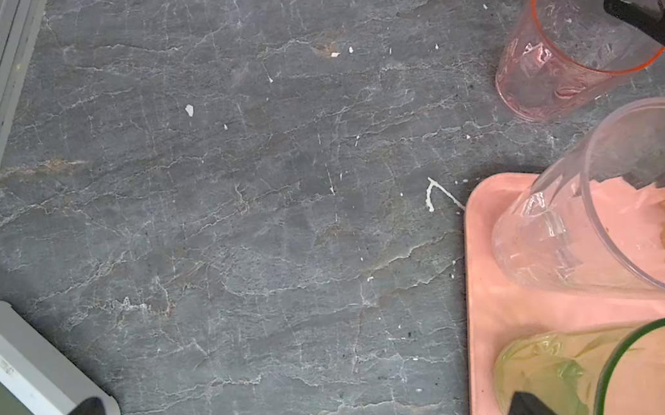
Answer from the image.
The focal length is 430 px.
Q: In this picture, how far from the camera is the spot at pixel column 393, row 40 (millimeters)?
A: 365 millimeters
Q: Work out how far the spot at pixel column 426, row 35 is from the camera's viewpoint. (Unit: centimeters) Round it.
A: 37 centimeters
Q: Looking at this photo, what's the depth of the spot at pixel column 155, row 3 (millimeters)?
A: 369 millimeters
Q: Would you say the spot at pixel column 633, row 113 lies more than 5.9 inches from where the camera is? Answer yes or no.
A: Yes
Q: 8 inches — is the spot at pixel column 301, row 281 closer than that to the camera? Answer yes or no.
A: No
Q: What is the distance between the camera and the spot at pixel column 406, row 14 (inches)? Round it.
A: 15 inches
